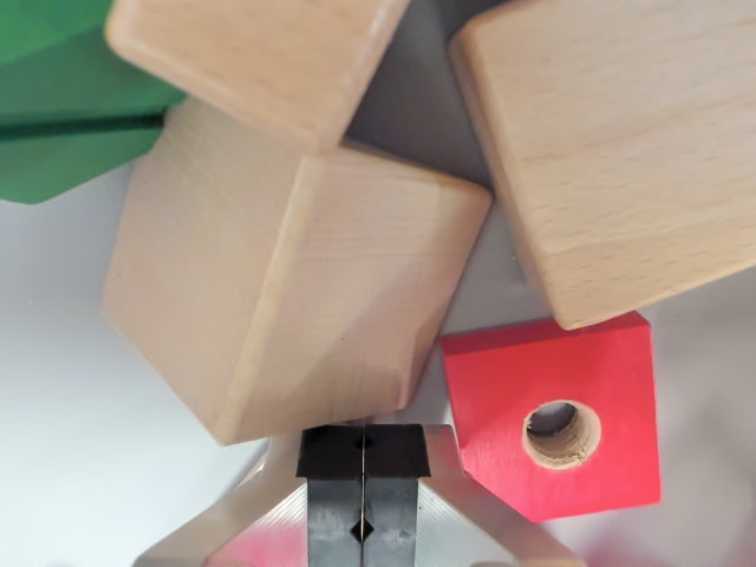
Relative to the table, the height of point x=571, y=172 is 2 cm.
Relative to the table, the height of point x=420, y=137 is 0 cm.
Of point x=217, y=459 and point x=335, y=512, point x=335, y=512 is higher.
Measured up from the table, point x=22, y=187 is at 2 cm.
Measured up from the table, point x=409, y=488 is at 3 cm.
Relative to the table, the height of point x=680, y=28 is 2 cm.
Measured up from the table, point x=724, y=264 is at 2 cm.
